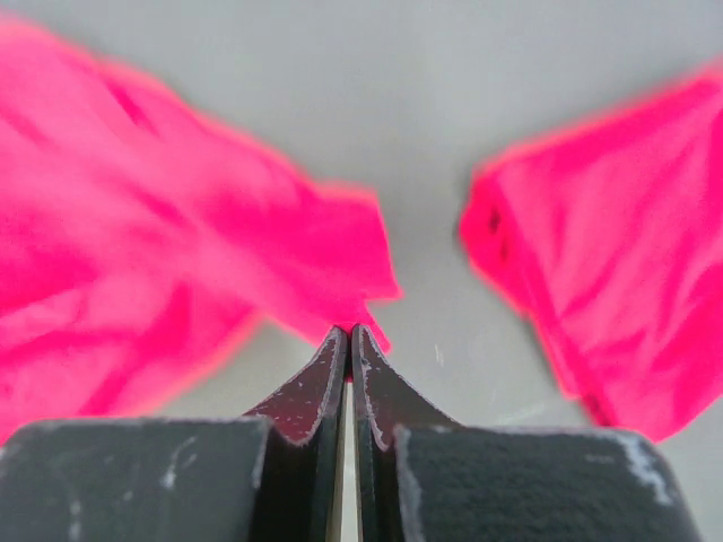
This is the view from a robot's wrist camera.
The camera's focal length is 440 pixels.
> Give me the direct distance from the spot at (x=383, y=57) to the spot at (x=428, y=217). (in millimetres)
137 millimetres
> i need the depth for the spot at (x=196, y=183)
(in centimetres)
33.7 centimetres
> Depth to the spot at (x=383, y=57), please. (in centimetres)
35.5 centimetres
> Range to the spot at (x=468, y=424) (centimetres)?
32.5 centimetres
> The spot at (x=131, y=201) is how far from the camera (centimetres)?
33.6 centimetres
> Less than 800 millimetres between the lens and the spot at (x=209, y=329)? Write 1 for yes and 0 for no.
1
